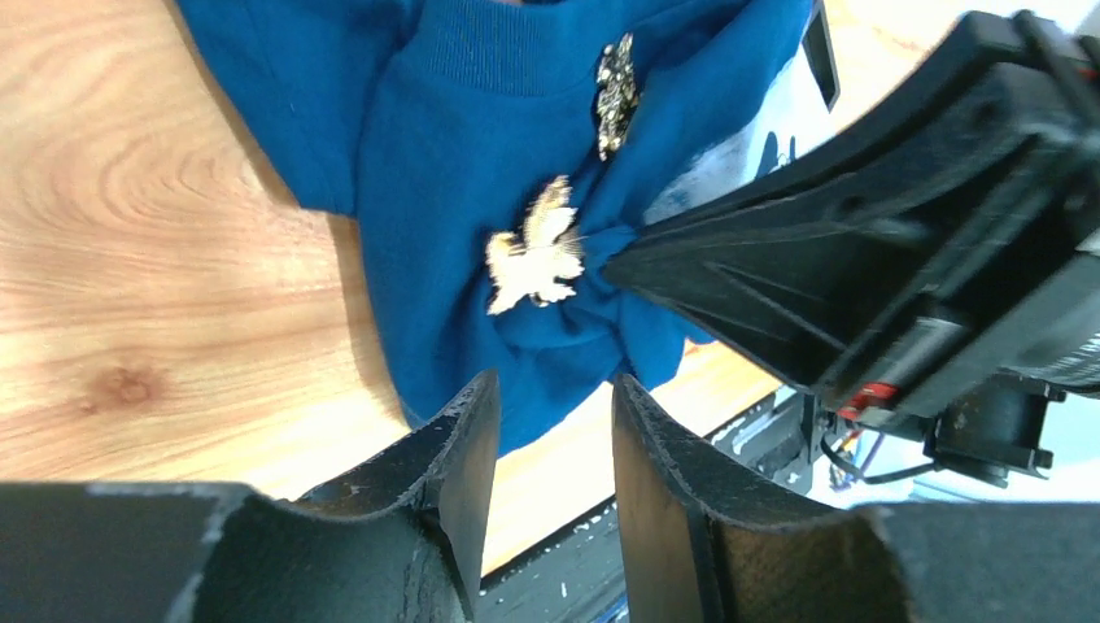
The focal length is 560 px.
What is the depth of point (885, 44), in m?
0.45
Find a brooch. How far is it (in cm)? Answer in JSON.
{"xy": [536, 260], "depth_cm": 17.8}
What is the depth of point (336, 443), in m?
0.18
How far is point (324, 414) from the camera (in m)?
0.17
